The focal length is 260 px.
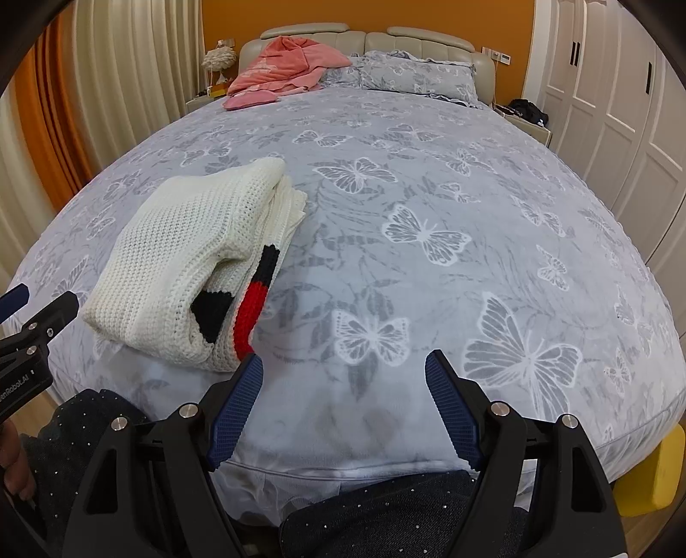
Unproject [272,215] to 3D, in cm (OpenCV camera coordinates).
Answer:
(-7.6, -7.8, 26.5)

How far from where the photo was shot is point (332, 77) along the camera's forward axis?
1.13m

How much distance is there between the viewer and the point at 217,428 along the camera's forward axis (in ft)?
0.21

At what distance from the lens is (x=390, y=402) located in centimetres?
18.6

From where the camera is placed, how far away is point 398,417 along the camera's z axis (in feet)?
0.58

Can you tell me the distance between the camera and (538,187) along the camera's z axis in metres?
0.46

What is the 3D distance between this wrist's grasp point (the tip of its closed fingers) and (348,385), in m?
0.08

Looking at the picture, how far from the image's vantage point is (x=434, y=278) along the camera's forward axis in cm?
26.8

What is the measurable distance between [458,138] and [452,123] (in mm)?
206

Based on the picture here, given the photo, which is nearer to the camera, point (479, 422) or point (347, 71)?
point (479, 422)

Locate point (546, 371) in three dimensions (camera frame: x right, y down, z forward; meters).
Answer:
(0.195, 0.079, 0.193)

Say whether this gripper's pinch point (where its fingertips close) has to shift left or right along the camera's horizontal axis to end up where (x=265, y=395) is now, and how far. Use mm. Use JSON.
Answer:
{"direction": "left", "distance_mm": 63}

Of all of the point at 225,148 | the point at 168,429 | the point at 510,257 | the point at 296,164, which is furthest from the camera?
the point at 225,148

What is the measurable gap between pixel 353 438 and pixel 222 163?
1.773 feet

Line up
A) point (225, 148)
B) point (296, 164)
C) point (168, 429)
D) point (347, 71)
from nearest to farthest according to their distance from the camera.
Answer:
1. point (168, 429)
2. point (296, 164)
3. point (225, 148)
4. point (347, 71)

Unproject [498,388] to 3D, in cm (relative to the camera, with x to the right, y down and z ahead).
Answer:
(13.0, 8.4, 18.7)

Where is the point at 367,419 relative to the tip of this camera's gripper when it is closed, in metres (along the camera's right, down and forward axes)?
(0.015, 0.059, 0.050)

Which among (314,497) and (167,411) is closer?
(314,497)

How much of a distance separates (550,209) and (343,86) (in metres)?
1.26

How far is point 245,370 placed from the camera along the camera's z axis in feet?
0.30

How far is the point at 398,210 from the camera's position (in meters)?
0.35

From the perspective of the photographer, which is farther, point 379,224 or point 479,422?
point 379,224

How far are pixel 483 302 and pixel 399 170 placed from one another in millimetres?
298

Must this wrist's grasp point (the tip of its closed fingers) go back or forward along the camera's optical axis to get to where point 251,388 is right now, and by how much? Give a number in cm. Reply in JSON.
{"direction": "back", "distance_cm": 3.3}

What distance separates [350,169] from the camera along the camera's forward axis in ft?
1.41

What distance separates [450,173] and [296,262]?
0.35 metres

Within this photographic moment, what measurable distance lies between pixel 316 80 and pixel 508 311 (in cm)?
144.6
